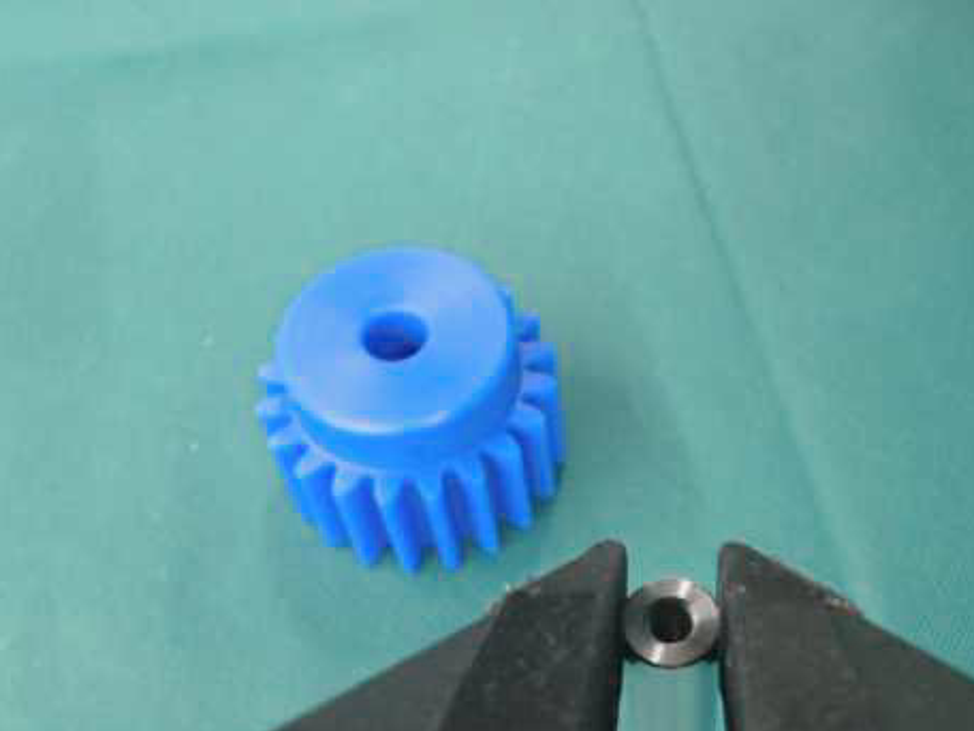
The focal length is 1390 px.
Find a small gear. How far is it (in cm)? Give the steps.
Location: (409, 407)
Edges: (349, 262), (478, 546)
Size in pixels = √((478 − 349)² + (546 − 262)²) = 312 px
Actual size ≈ 6.7 cm
Depth = focal length × actual size / size in pixels = 1390 × 6.7 / 312 = 29.8 cm
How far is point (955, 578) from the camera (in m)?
0.303
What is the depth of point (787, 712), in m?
0.106
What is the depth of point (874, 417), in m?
0.326
